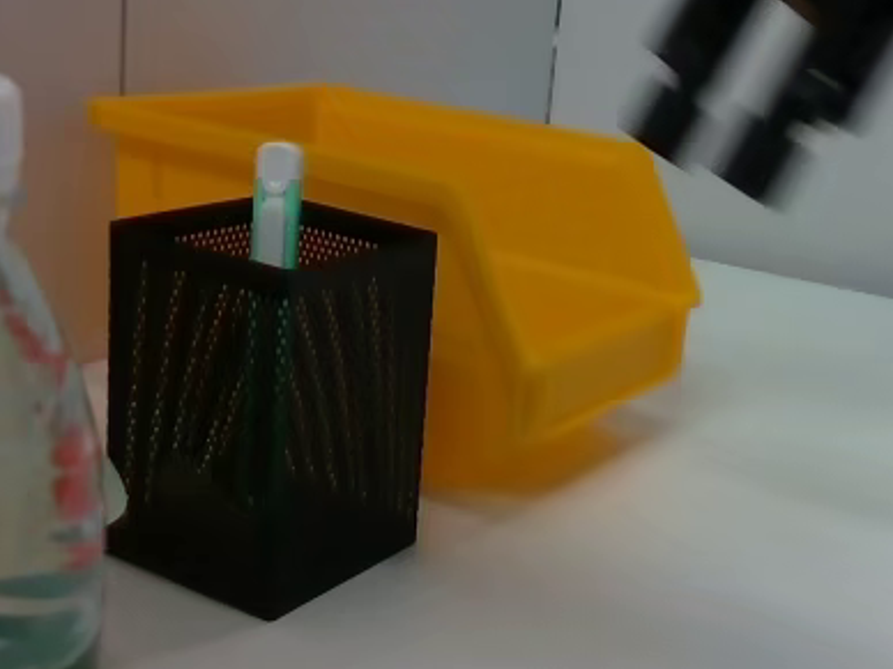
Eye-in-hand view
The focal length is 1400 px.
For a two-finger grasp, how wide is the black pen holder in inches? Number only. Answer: 3.8
